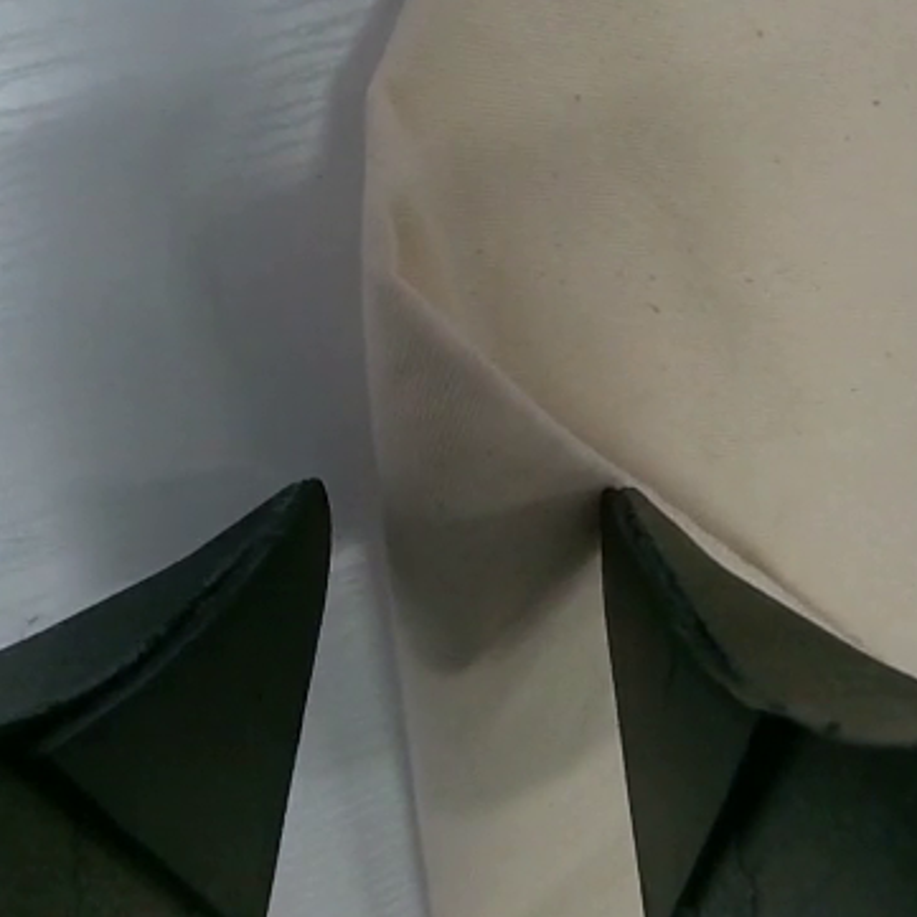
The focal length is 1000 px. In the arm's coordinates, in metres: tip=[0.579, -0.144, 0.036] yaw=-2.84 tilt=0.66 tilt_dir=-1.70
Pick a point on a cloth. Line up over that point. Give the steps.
Cloth: at (842, 194)
Where the gripper would land: (453, 484)
Error right in the image ~ 0.070 m
Error up in the image ~ 0.042 m
Image right, in the arm's axes = (cos(yaw), sin(yaw)) = (cos(-2.84), sin(-2.84)) = (-0.955, -0.297)
Image up, in the arm's axes = (-sin(yaw), cos(yaw)) = (0.297, -0.955)
Move = error right * image right + error up * image up = 0.070 * (-0.955, -0.297) + 0.042 * (0.297, -0.955) = (-0.054, -0.061) m
Goal = tip + move = (0.579, -0.144) + (-0.054, -0.061) = (0.525, -0.205) m
Length of the move = sqrt((-0.054)**2 + (-0.061)**2) = 0.081 m
Lined up to begin with (within 0.02 m)? 0.081 >= 0.02, so no
